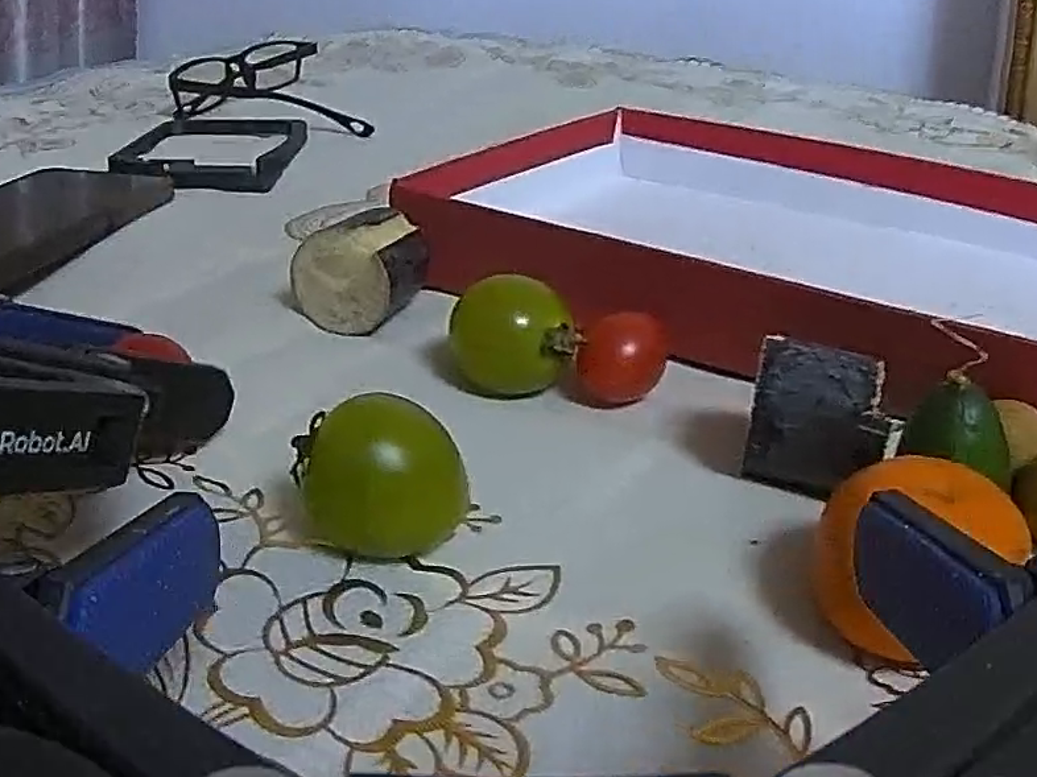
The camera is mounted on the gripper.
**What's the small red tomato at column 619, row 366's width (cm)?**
2.6

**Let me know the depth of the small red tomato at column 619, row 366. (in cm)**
26.6

